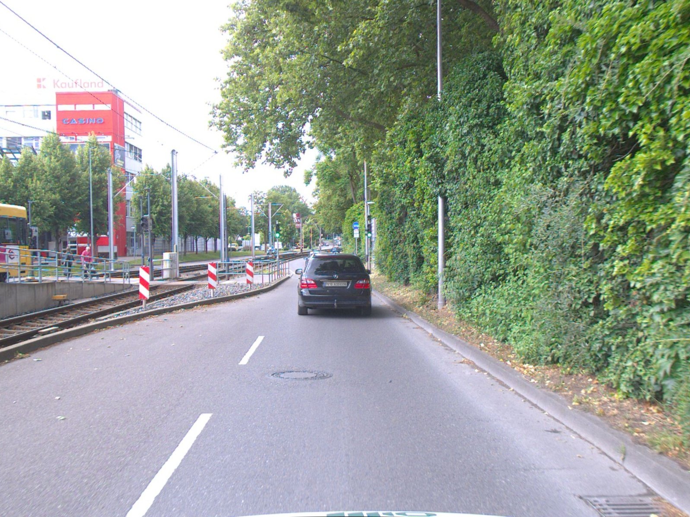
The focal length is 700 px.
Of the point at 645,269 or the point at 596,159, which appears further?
the point at 596,159

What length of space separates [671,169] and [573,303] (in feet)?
7.41

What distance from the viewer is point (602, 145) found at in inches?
240

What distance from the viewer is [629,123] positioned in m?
5.54

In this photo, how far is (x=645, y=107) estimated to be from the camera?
542 centimetres

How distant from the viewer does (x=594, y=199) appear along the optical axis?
670 cm

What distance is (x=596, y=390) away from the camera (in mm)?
6758

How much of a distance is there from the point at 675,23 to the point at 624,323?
2.74 m

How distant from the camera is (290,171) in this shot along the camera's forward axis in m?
27.0

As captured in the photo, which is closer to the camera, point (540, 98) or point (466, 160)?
point (540, 98)

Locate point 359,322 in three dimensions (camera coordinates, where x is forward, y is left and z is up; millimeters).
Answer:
(15057, -306, -1325)

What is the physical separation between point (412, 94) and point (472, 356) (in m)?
10.9

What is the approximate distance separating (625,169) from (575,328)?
2184 mm

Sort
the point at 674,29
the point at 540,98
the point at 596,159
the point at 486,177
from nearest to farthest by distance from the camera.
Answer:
the point at 674,29 < the point at 596,159 < the point at 540,98 < the point at 486,177

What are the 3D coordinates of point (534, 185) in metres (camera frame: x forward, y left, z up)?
(7.94, -2.16, 0.80)

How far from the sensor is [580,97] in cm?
601

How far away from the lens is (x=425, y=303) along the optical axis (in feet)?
57.2

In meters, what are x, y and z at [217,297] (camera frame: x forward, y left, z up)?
(21.17, 3.87, -1.15)

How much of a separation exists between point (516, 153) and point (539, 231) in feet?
4.50

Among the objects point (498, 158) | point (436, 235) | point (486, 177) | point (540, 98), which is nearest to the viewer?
point (540, 98)

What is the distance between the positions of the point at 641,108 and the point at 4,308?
1690 centimetres

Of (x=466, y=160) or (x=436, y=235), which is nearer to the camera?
(x=466, y=160)

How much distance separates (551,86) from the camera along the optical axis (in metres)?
6.45
